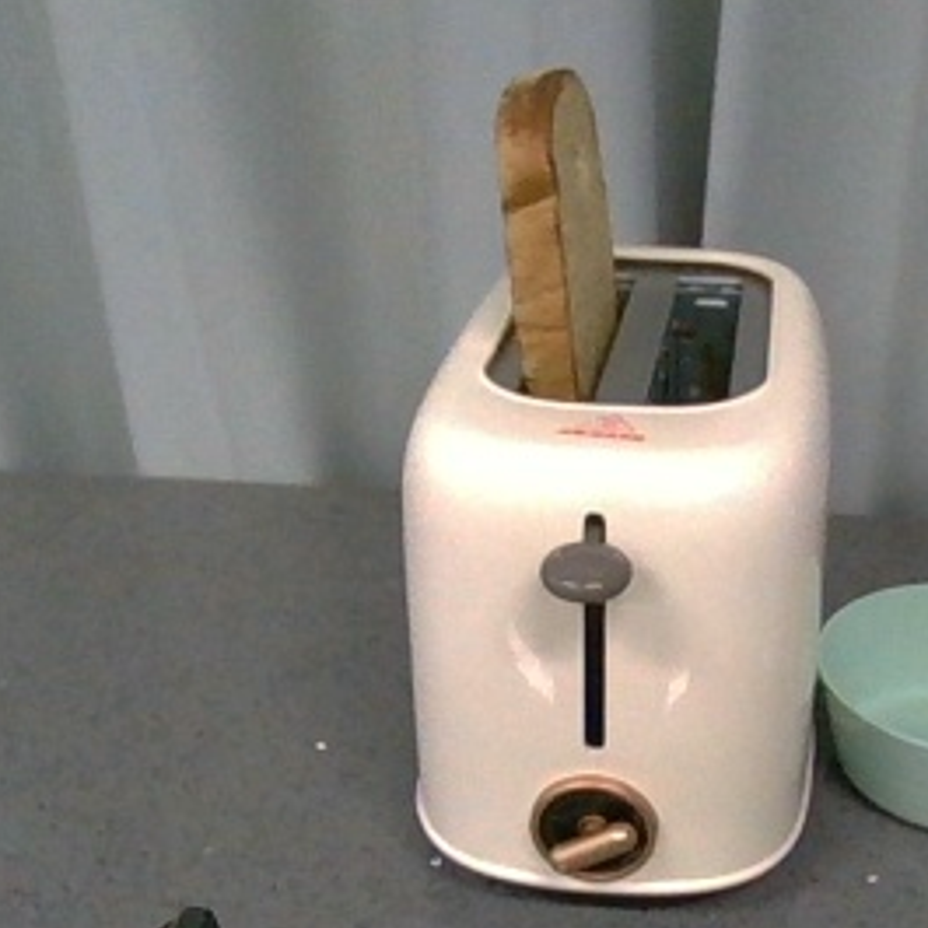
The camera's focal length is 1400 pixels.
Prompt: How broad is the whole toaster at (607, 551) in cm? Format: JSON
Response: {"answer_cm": 12.2}

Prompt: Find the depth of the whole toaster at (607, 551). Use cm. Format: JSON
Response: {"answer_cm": 37.6}

